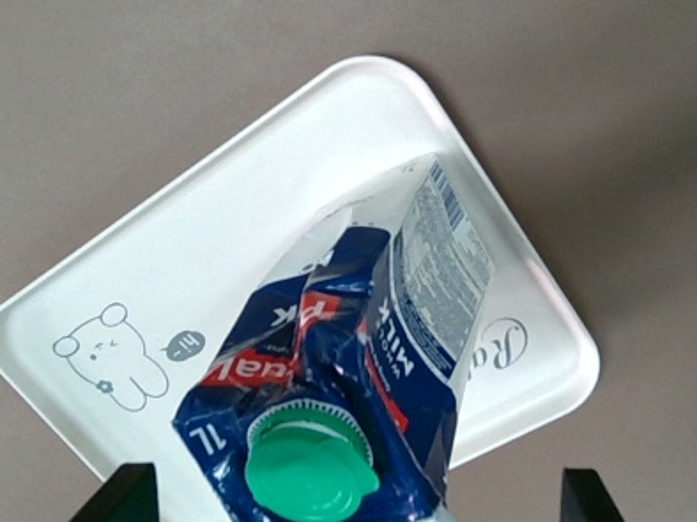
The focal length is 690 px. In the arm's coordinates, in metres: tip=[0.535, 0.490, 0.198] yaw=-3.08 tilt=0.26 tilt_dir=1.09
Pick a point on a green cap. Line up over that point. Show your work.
Green cap: pixel (310, 473)
Where the gripper would land: (368, 476)
Error right in the image ≈ -0.014 m
Error up in the image ≈ 0.001 m
Image right, in the arm's axes = (cos(yaw), sin(yaw)) = (cos(-3.08), sin(-3.08)) = (-0.998, -0.062)
Image up, in the arm's axes = (-sin(yaw), cos(yaw)) = (0.062, -0.998)
Move = error right × image right + error up × image up = -0.014 × (-0.998, -0.062) + 0.001 × (0.062, -0.998) = (0.014, 0.000) m
New position = tip + move = (0.535, 0.490) + (0.014, 0.000) = (0.549, 0.490) m
Length of the move = √(0.014² + 0.000²) = 0.014 m
Already lined up (within 0.02 m)? 0.014 < 0.02, so yes
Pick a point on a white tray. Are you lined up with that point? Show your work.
White tray: pixel (184, 259)
Where the gripper would land: (368, 476)
Error right in the image ≈ -0.139 m
Error up in the image ≈ -0.023 m, after correcting for the viewing angle (in raw pixels, the point is above the landing spot)
Image right, in the arm's axes = (cos(yaw), sin(yaw)) = (cos(-3.08), sin(-3.08)) = (-0.998, -0.062)
Image up, in the arm's axes = (-sin(yaw), cos(yaw)) = (0.062, -0.998)
Move = error right × image right + error up × image up = -0.139 × (-0.998, -0.062) + (-0.023) × (0.062, -0.998) = (0.137, 0.032) m
New position = tip + move = (0.535, 0.490) + (0.137, 0.032) = (0.672, 0.522) m
Length of the move = √(0.137² + 0.032²) = 0.141 m
Lined up (within 0.02 m)? 0.141 ≥ 0.02, so no
